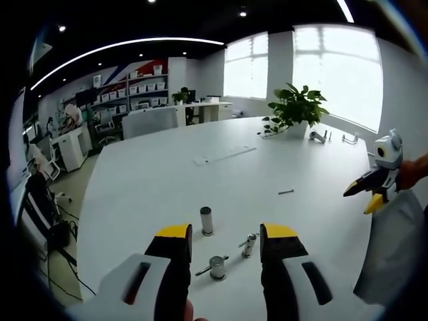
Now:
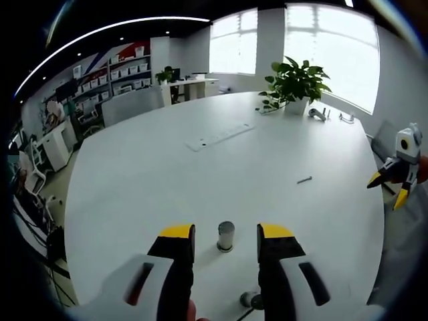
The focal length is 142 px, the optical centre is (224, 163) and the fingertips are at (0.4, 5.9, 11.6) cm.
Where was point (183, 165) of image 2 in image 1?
[188, 175]
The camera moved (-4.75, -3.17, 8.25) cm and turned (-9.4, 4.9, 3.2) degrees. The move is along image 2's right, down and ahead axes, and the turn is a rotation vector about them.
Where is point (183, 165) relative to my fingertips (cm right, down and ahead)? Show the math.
Match in image 1: (188, 175)
Lens distortion: small
Without the rotation = (188, 175) rotated by (9.4, -4.9, -3.2) degrees = (175, 154)
Disparity in y = 154 - 165 = -11 px
Pixels from centre = 154 - 163 = -9 px
Depth = (focal length * move down - pixels from centre * move ahead) / disparity = (142 * (-3.17) - (-9) * 8.25) / (-11) = (-450.14 - (-74.25)) / (-11) = -375.89 / (-11) = 34.2 cm
Right of the camera: about -10.1 cm
Down from the camera: about 0.5 cm
From the fingertips = (right, down, depth) - fingertips = (-10.1, 0.5, 34.2) - (0.4, 5.9, 11.6) = (-10.5, -5.4, 22.6) cm
Between the fingers? no
